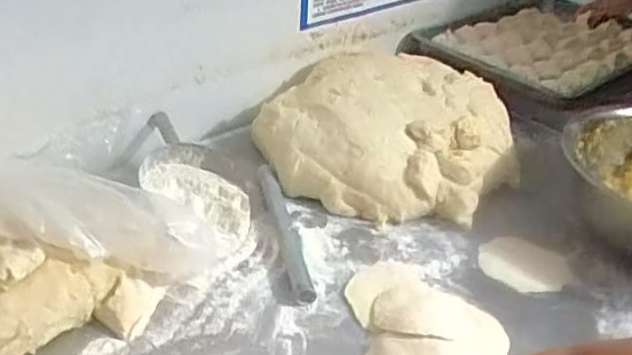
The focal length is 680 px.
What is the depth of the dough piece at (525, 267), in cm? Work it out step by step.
Edges: (479, 245), (568, 282)
Real span ≈ 13.2 cm
Apparent span = √((568 - 479)² + (282 - 245)²) = 96 px
Distance from the camera = focal length × real span / apparent span = 680 × 13.2 / 96 = 93.5 cm
